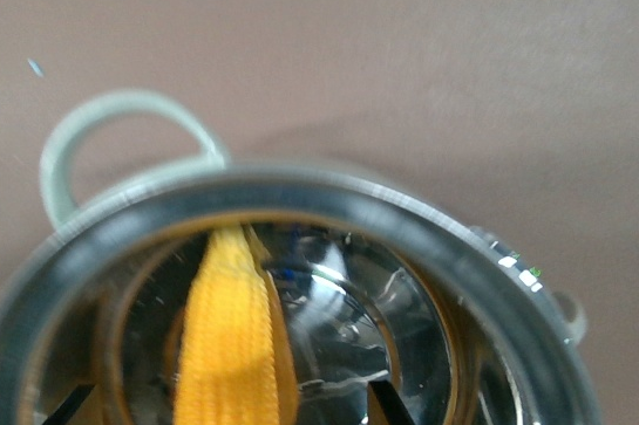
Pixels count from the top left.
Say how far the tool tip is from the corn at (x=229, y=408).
15 mm
